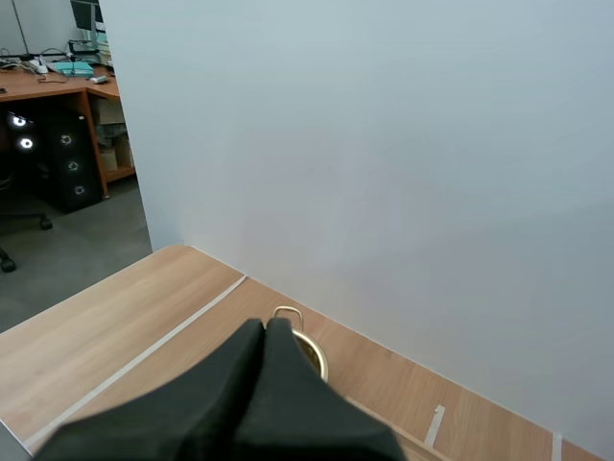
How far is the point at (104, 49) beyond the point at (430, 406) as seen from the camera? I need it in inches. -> 73.5 in
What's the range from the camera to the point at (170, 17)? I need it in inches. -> 24.4 in
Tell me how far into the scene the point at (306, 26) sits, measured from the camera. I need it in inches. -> 19.8 in
